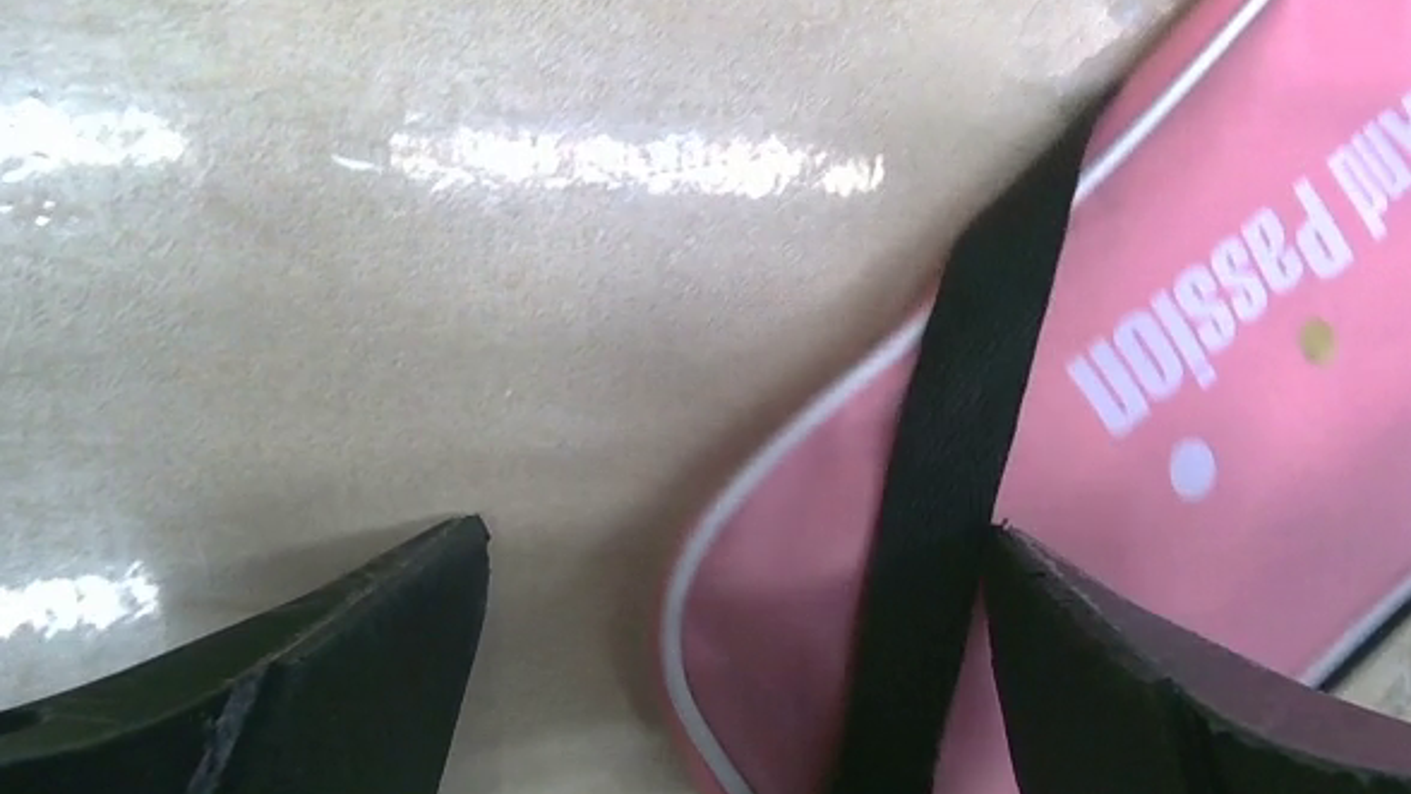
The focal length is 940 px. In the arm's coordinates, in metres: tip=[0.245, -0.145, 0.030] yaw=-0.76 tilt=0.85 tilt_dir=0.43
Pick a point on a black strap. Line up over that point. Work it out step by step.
Black strap: pixel (939, 528)
Where the gripper would land: (730, 545)
Gap right in the picture ≈ 0.035 m
Gap up in the picture ≈ 0.001 m
Picture right, in the arm's axes = (cos(yaw), sin(yaw)) = (cos(-0.76), sin(-0.76)) = (0.725, -0.689)
Picture up, in the arm's axes = (-sin(yaw), cos(yaw)) = (0.689, 0.725)
Move = gap right × picture right + gap up × picture up = 0.035 × (0.725, -0.689) + 0.001 × (0.689, 0.725) = (0.026, -0.023) m
New position = tip + move = (0.245, -0.145) + (0.026, -0.023) = (0.271, -0.168) m
Distance to move = √(0.026² + (-0.023)²) = 0.035 m
Lined up to begin with (within 0.02 m)? 0.035 ≥ 0.02, so no
